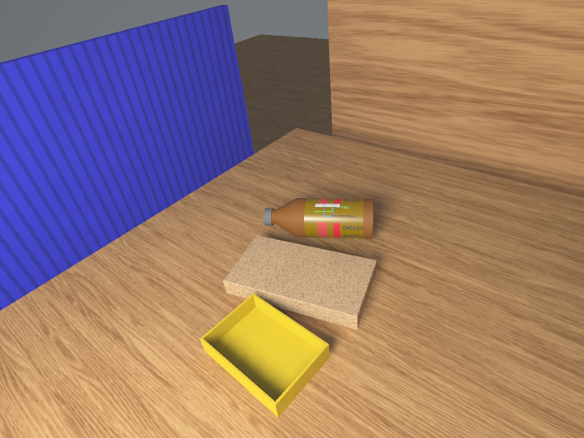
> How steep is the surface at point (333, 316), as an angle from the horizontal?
approximately 90°
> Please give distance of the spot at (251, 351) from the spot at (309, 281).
approximately 123 millimetres
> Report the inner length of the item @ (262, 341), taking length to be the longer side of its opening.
approximately 126 millimetres
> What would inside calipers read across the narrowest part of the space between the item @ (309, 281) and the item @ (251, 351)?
approximately 7 millimetres
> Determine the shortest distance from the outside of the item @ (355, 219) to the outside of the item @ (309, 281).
approximately 25 millimetres
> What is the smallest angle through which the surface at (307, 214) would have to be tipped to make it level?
approximately 44°
